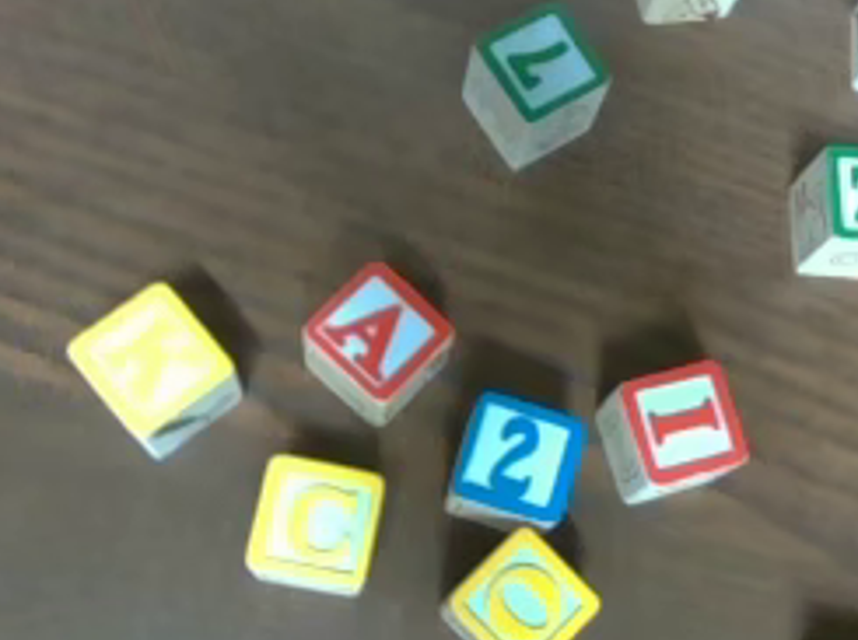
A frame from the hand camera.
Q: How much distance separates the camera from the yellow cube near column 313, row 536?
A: 28.7 centimeters.
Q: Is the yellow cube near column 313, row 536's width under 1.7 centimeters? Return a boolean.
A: False
